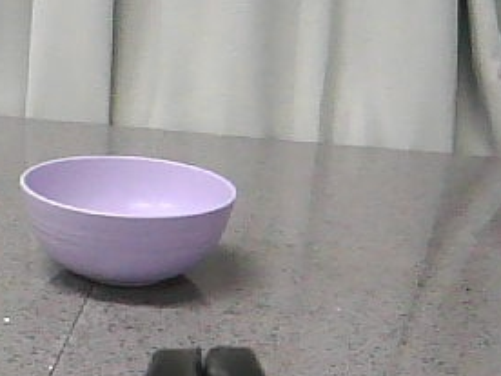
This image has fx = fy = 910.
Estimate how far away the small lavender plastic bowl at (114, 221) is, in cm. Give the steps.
True size ≈ 11.4 cm
Endpoints: (31, 221), (225, 221)
Apparent size = 225 − 31 = 194 px
Depth = focal length × true size ÷ apparent size = 910 × 11.4 ÷ 194 = 53.5 cm
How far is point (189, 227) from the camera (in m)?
0.518
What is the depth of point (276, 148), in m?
0.965
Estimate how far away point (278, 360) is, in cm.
47.6
